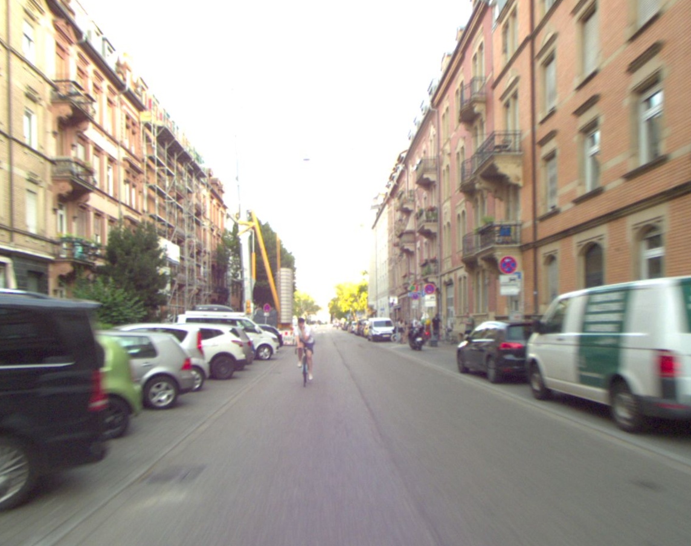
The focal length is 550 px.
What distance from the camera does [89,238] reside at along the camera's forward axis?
28.5 meters

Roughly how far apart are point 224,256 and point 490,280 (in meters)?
34.1

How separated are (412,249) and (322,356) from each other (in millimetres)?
23390

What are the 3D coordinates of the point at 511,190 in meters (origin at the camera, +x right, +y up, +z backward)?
(6.77, 3.29, -23.67)

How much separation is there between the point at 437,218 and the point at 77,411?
1378 inches

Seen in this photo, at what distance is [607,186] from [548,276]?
4843mm

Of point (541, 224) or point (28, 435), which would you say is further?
point (541, 224)

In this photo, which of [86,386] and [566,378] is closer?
[86,386]

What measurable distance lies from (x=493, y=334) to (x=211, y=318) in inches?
524

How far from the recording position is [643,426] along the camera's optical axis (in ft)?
21.1

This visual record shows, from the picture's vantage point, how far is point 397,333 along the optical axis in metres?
39.2

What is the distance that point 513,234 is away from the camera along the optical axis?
22381mm

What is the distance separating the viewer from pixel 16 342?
435 centimetres

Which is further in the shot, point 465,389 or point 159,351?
point 465,389

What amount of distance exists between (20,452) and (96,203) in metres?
27.9

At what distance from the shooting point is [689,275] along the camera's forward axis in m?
12.1

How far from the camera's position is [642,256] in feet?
46.3

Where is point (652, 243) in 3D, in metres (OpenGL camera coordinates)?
(7.50, 0.64, -14.14)

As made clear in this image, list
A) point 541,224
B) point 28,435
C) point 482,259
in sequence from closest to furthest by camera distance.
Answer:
point 28,435
point 541,224
point 482,259

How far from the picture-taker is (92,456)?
4.68 metres

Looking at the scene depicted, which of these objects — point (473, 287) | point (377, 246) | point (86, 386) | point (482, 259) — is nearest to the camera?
point (86, 386)

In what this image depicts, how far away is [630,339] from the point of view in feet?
22.7

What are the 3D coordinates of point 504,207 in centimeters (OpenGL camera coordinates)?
(657, 262, -2385)
